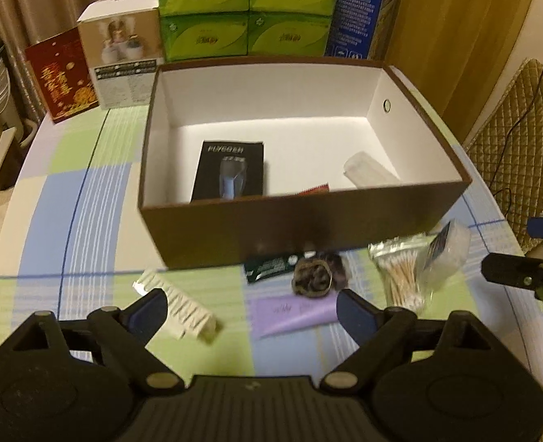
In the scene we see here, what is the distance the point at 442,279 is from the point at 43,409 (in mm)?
361

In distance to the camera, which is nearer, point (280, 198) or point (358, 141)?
point (280, 198)

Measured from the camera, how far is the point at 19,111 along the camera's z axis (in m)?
1.15

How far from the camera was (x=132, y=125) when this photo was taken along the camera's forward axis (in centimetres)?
46.1

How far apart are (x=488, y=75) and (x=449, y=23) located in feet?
0.97

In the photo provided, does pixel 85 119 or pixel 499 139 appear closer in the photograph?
pixel 85 119

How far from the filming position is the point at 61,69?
1.228ft

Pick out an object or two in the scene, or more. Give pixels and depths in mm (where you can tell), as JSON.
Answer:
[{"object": "checked worktop", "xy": [103, 221], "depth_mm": 357}, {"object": "white comb-like strip", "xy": [176, 310], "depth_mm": 268}, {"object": "red candy wrapper", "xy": [314, 189]}, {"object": "clear packet", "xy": [444, 252]}, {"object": "brown cardboard box", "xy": [300, 227], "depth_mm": 298}, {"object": "purple tube", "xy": [292, 314], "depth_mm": 304}]

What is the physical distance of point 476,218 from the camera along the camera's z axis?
0.42 metres

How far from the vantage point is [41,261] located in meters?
0.31

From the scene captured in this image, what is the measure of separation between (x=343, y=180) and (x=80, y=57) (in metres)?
0.47

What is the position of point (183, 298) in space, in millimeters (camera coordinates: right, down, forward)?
(-82, 74, 275)

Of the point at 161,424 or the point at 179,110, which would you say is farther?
the point at 179,110

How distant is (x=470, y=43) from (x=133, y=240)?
942 mm

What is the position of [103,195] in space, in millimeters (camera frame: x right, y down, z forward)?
(-233, -36, 379)

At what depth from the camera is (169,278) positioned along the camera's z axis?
1.077 feet

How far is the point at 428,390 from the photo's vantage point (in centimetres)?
5.4

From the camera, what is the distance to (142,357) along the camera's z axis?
0.220 ft
